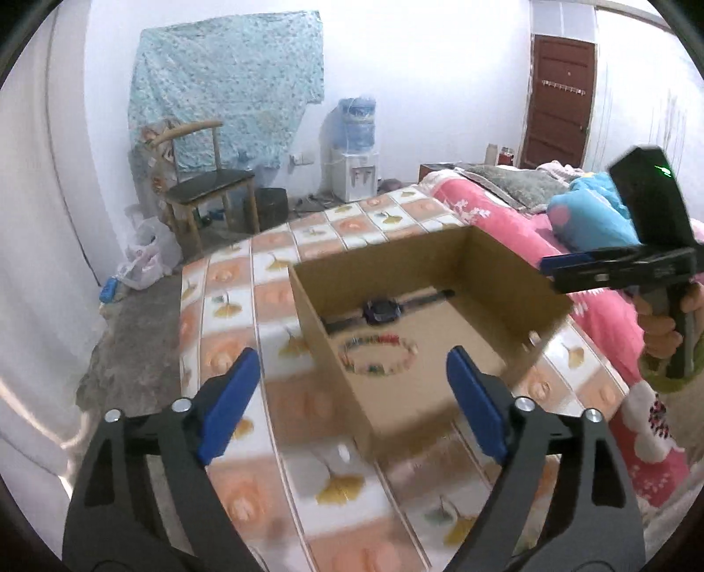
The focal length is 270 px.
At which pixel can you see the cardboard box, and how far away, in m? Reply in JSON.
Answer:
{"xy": [505, 281], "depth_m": 0.361}

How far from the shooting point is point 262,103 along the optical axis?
4.530ft

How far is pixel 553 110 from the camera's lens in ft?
5.713

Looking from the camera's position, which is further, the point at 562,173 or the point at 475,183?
the point at 562,173

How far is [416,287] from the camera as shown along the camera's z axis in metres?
0.440

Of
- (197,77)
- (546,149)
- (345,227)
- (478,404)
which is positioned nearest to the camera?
(478,404)

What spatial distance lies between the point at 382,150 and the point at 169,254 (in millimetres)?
1637

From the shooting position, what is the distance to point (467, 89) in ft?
5.786

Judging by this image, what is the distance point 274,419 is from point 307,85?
1853 millimetres

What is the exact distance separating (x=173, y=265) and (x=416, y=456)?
1.438 m

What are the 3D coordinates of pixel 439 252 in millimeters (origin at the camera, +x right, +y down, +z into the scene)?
(136, -45, 414)

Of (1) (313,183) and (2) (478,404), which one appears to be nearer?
(2) (478,404)

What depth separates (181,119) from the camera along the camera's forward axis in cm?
120.3

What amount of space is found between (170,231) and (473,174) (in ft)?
4.868

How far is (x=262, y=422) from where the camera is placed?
258mm

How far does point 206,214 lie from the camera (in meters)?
1.598

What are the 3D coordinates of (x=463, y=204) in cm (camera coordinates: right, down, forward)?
(30.1, -20.9, 68.4)

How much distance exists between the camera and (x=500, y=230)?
582mm
